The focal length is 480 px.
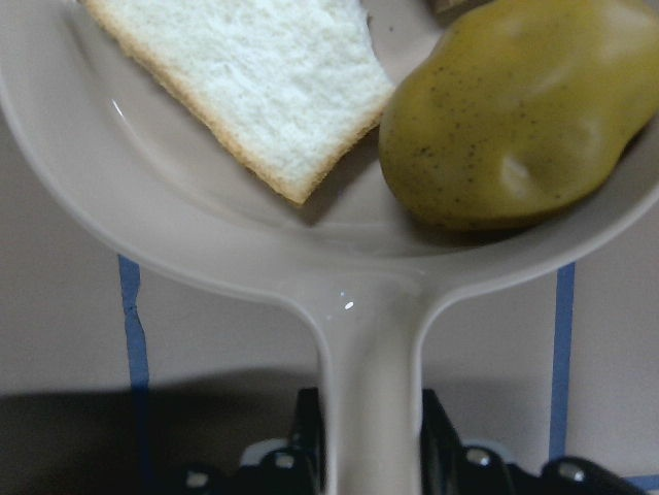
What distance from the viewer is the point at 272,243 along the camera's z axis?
6.67 inches

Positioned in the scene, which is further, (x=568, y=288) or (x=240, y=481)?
(x=568, y=288)

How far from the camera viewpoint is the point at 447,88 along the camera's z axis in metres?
0.134

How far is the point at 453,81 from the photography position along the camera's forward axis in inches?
5.26

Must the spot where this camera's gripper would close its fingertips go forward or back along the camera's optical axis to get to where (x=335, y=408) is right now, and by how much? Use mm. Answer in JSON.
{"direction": "back", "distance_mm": 36}

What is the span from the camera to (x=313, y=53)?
6.38 inches

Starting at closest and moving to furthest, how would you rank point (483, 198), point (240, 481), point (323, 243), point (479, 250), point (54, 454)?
point (240, 481) → point (483, 198) → point (479, 250) → point (323, 243) → point (54, 454)

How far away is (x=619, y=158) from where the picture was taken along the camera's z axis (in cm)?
13.9

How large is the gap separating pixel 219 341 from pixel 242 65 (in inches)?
6.00

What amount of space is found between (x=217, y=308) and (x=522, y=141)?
18.1cm

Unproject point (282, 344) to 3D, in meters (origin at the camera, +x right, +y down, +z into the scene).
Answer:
(-0.027, 0.053, 0.262)

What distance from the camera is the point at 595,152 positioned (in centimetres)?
12.6

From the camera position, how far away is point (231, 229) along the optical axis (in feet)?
0.556

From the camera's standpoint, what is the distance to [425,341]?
0.879 feet

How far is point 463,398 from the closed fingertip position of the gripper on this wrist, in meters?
0.133

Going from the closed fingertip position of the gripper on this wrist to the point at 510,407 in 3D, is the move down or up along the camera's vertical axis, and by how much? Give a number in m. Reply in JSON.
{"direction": "down", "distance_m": 0.035}

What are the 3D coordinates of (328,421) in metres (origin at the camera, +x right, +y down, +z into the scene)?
(-0.001, 0.045, 0.125)

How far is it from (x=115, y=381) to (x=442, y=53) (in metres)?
0.231

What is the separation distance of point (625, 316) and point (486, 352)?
0.082 metres

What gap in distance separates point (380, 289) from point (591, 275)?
188 mm

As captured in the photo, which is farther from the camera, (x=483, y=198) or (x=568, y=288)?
(x=568, y=288)

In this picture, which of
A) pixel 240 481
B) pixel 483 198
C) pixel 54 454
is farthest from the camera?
pixel 54 454

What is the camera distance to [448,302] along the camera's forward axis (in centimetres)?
13.1

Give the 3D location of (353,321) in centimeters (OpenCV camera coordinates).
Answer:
(0.6, 1.9, 12.6)

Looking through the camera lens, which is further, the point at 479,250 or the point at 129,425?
the point at 129,425

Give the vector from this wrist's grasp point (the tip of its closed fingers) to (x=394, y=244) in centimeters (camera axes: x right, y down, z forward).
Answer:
(1.1, -5.9, 1.5)

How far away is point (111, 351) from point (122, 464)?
2.59 inches
